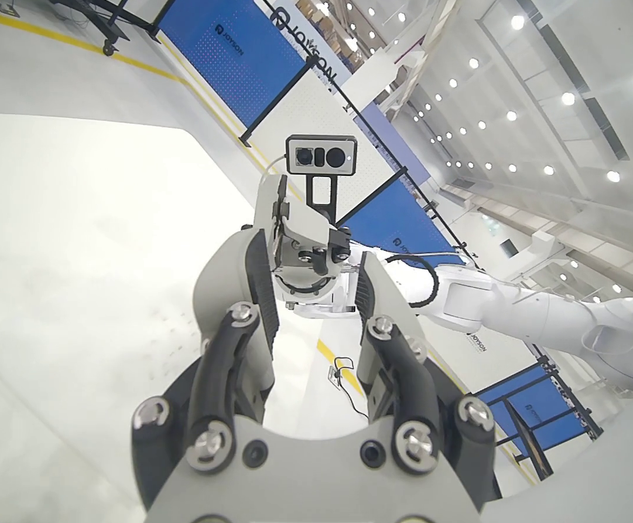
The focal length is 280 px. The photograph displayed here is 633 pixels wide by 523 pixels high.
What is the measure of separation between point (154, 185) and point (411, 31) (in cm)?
606.7

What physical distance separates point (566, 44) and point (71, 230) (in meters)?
5.482

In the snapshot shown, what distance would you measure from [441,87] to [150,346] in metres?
7.596

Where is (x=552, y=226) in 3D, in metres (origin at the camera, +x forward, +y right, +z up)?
(5.453, 4.814, 0.723)

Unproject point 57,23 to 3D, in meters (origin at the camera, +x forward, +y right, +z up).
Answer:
(1.763, -1.828, 1.669)

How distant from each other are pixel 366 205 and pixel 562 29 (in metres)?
3.524

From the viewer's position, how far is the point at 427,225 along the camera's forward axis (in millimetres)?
3041

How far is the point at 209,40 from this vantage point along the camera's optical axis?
288.8 centimetres

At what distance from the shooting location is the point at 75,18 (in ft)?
6.488

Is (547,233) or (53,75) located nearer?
(53,75)

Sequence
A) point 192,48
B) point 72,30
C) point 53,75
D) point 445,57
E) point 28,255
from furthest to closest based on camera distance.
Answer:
1. point 445,57
2. point 192,48
3. point 72,30
4. point 53,75
5. point 28,255

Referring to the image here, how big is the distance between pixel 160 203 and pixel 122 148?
0.123m

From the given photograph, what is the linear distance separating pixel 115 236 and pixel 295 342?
0.362m

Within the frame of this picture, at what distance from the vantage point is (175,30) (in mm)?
2901

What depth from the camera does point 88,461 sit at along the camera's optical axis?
0.223 metres

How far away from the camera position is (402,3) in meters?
5.134

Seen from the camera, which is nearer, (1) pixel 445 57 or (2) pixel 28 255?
(2) pixel 28 255

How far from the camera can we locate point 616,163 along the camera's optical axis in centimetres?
394.4

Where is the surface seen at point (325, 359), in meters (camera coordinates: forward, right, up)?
(1.983, 0.063, -0.696)

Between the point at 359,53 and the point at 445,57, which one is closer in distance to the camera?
the point at 445,57

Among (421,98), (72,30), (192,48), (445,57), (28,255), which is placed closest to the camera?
(28,255)

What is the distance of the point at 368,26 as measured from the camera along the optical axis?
6.209m

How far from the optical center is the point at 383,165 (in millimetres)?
2996
